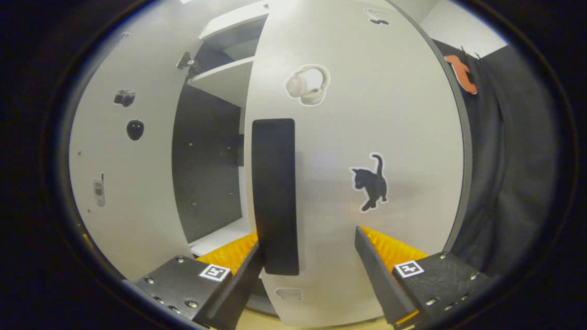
the tall black bar handle depth value (inches) = 4.4
the tall black bar handle grip opening (inches) = 1.2
